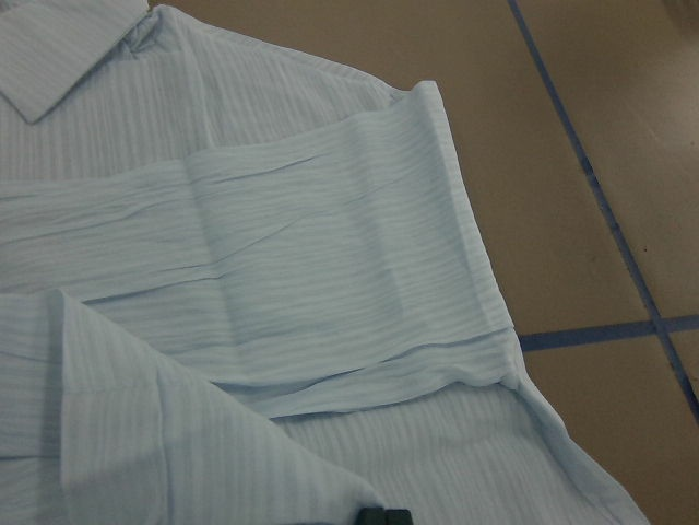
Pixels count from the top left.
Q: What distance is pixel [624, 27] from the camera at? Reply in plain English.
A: 521 millimeters.
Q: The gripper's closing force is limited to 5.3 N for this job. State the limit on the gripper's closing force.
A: The closing force is limited to 5.3 N.
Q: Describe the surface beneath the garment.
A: A brown surface with dark lines
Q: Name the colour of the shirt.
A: Light blue
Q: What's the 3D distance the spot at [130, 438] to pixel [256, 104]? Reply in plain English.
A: Looks like 201 millimeters.
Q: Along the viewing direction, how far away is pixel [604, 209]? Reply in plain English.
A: It's roughly 376 millimeters from the lens.
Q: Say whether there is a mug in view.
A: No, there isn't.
